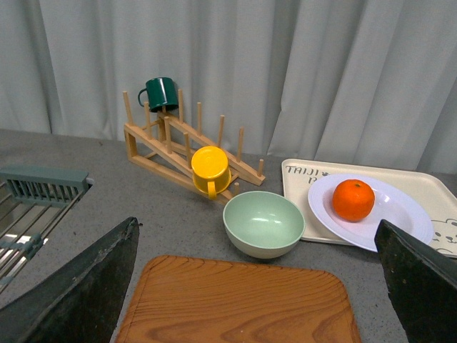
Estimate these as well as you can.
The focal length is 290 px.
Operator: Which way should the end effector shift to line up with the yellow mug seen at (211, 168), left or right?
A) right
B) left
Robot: B)
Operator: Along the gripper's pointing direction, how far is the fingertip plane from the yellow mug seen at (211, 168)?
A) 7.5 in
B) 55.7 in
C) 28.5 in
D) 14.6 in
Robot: D)
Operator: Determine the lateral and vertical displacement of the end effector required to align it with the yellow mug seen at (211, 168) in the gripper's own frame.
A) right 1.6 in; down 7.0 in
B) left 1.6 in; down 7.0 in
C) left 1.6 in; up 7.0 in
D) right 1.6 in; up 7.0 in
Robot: B)
